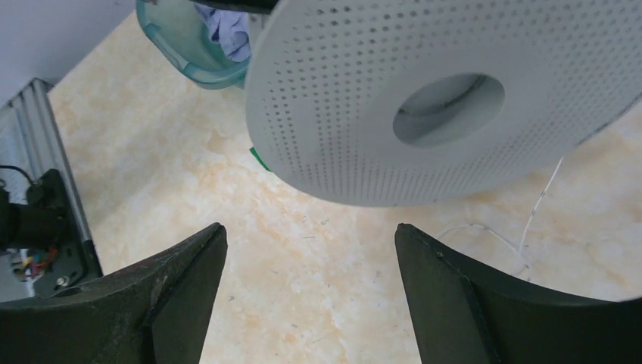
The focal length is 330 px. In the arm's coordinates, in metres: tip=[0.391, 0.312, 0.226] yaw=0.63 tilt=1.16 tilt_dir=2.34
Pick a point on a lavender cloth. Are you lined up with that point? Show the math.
Lavender cloth: at (225, 22)
Where the gripper would land, going straight down: (375, 254)
Gap right in the picture ≈ -0.175 m
Gap up in the picture ≈ 0.297 m
Picture right, in the arm's axes = (cos(yaw), sin(yaw)) = (cos(0.63), sin(0.63)) = (0.808, 0.589)
Picture up, in the arm's axes = (-sin(yaw), cos(yaw)) = (-0.589, 0.808)
Move = gap right · picture right + gap up · picture up = -0.175 · (0.808, 0.589) + 0.297 · (-0.589, 0.808) = (-0.316, 0.137) m
Target = tip + move = (0.391, 0.312) + (-0.316, 0.137) = (0.075, 0.449) m
Distance to move = √((-0.316)² + 0.137²) = 0.344 m
Lined up (within 0.02 m)? 0.344 ≥ 0.02, so no
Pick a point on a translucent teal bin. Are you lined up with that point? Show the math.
Translucent teal bin: at (175, 29)
Where the gripper would land, going straight down: (375, 254)
Gap right in the picture ≈ -0.248 m
Gap up in the picture ≈ 0.296 m
Picture right, in the arm's axes = (cos(yaw), sin(yaw)) = (cos(0.63), sin(0.63)) = (0.808, 0.589)
Picture up, in the arm's axes = (-sin(yaw), cos(yaw)) = (-0.589, 0.808)
Move = gap right · picture right + gap up · picture up = -0.248 · (0.808, 0.589) + 0.296 · (-0.589, 0.808) = (-0.375, 0.093) m
Target = tip + move = (0.391, 0.312) + (-0.375, 0.093) = (0.016, 0.405) m
Distance to move = √((-0.375)² + 0.093²) = 0.386 m
Lined up (within 0.02 m)? 0.386 ≥ 0.02, so no
